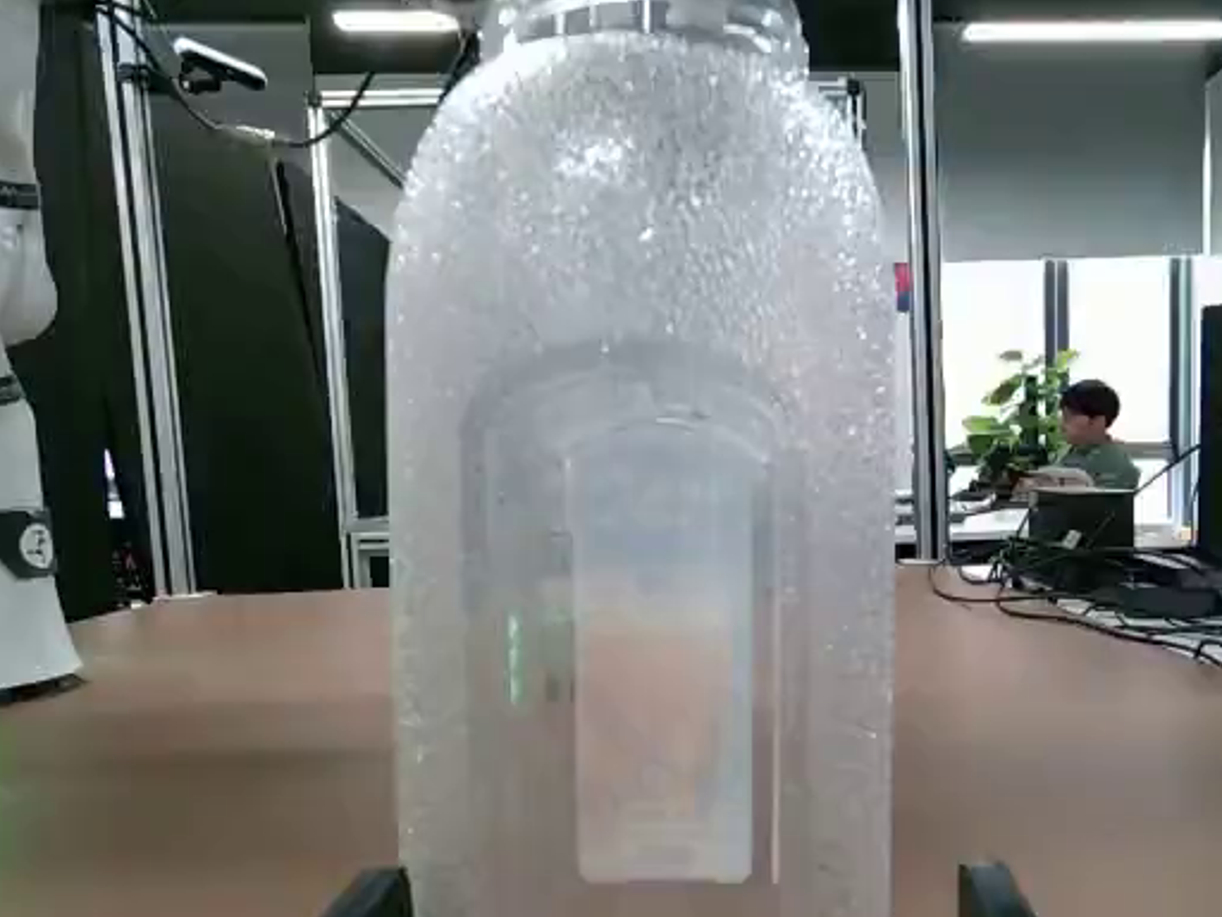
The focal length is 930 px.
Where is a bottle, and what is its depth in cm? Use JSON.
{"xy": [638, 335], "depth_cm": 13.6}
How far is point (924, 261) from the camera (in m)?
1.438
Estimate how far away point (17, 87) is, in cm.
72.7
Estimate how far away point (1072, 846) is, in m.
0.392
